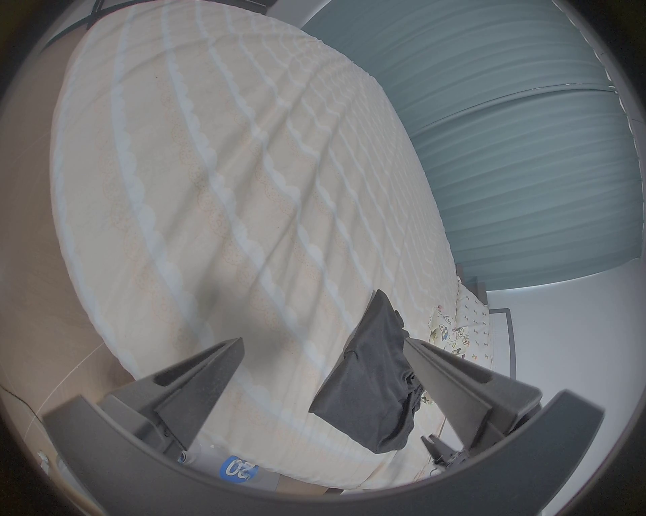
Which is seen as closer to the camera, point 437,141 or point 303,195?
point 303,195

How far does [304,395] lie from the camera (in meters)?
0.173

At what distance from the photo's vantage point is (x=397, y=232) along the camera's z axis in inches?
16.51

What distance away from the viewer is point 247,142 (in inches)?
6.70

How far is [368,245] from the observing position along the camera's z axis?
0.315 meters

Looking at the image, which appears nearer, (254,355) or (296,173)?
(254,355)

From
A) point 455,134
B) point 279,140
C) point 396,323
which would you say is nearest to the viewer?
point 279,140

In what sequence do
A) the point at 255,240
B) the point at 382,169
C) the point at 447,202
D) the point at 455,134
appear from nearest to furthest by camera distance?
the point at 255,240 < the point at 382,169 < the point at 455,134 < the point at 447,202

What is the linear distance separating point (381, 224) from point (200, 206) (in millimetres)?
333

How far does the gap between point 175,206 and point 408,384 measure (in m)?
0.496

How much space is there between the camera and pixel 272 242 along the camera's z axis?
0.575ft

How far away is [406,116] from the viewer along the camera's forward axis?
107.0cm

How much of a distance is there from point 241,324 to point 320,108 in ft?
1.309

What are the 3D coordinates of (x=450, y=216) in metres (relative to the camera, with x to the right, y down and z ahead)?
(1.128, -0.371, 1.309)

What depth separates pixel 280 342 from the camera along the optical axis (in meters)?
0.164

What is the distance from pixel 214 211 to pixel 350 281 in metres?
0.202

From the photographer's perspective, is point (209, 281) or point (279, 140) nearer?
point (209, 281)

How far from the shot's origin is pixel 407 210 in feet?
1.708

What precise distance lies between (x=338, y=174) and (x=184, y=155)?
0.763ft

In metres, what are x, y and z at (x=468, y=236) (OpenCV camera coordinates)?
(1.319, -0.195, 1.294)

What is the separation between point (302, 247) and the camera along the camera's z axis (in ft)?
0.682

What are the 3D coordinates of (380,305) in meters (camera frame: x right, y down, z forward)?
(0.097, 0.081, 0.283)

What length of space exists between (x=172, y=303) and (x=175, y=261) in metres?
0.033
